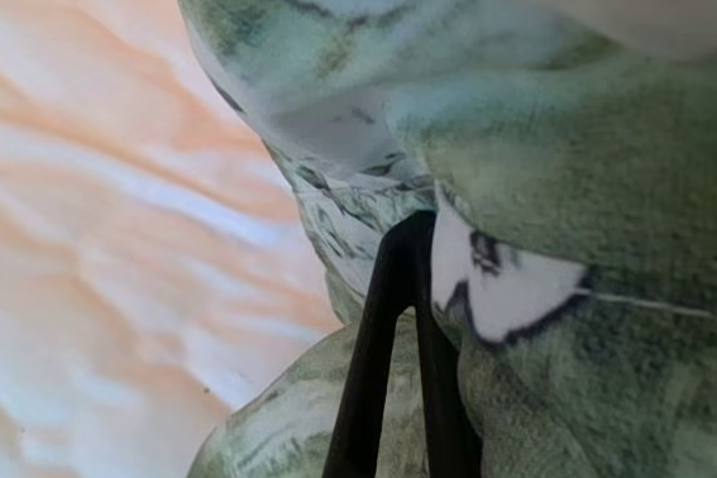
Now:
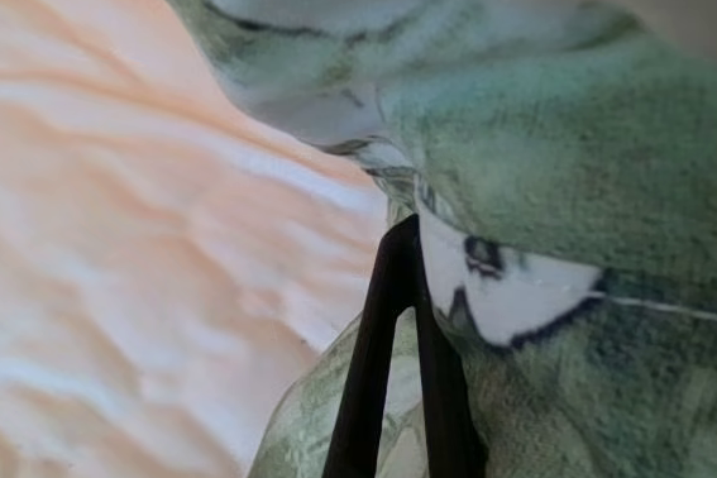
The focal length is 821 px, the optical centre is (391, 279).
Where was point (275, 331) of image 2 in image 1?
[175, 380]
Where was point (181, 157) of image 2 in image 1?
[70, 185]
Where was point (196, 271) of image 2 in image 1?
[86, 313]
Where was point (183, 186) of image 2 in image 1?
[73, 218]
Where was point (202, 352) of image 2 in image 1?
[93, 405]
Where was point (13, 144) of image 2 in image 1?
out of view
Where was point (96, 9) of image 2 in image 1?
out of view
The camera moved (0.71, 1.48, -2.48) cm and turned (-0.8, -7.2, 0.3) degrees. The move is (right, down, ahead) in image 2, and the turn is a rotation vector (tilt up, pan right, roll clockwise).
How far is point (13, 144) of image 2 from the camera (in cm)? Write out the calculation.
Same point in image 1: out of view, so can't triangulate
Depth ≈ 42.1 cm
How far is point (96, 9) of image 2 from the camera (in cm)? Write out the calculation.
Same point in image 1: out of view, so can't triangulate
Depth ≈ 48.0 cm
